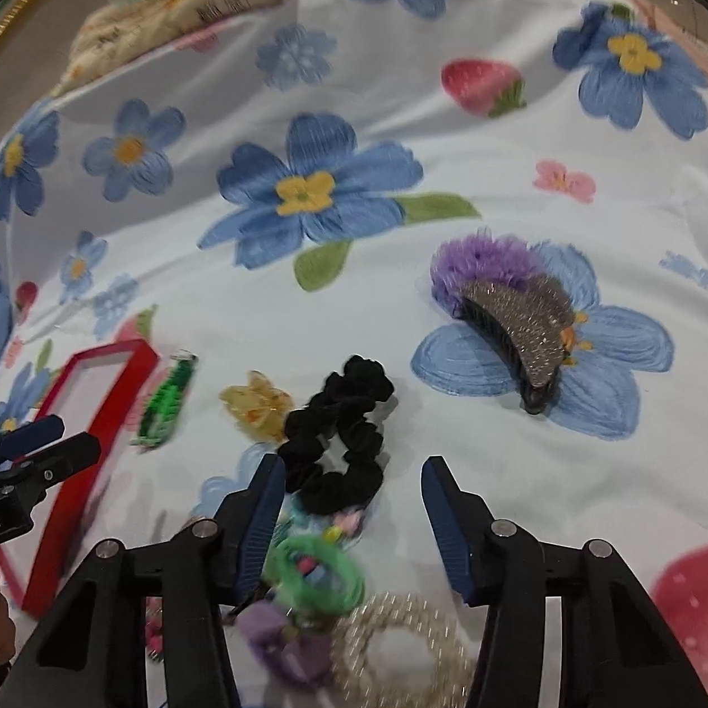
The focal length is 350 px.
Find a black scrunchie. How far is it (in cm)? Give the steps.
Position in the image: (338, 432)
Endpoints: (323, 518), (341, 371)
Apparent size = sqrt((341 - 323)^2 + (518 - 371)^2) = 148 px
True size: about 7.8 cm
Distance = focal length * true size / apparent size = 350 * 7.8 / 148 = 18.4 cm
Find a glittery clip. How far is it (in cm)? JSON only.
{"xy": [518, 331], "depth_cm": 17.2}
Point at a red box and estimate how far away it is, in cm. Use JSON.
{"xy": [81, 482], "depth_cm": 21.3}
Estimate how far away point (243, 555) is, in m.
0.071
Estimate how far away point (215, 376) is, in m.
0.256
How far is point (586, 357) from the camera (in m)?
0.174
